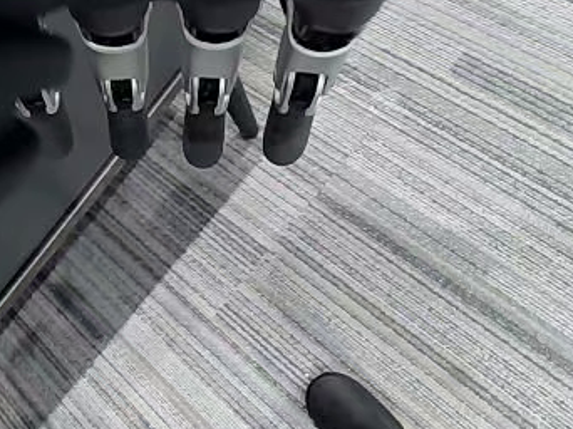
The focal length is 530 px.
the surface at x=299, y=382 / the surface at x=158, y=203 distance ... 29.9 cm
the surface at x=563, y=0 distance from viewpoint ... 71.1 cm
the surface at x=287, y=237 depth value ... 66.6 cm
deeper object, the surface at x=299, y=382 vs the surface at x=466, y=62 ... the surface at x=466, y=62
